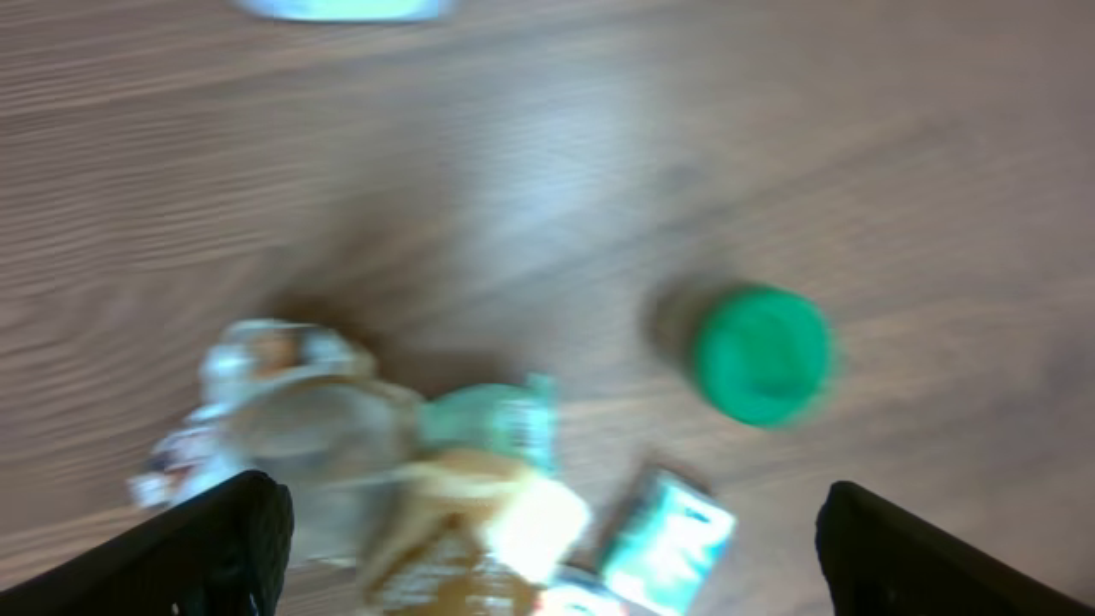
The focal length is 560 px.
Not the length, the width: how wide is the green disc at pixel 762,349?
0.067 m.
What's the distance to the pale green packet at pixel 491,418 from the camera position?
0.309 m.
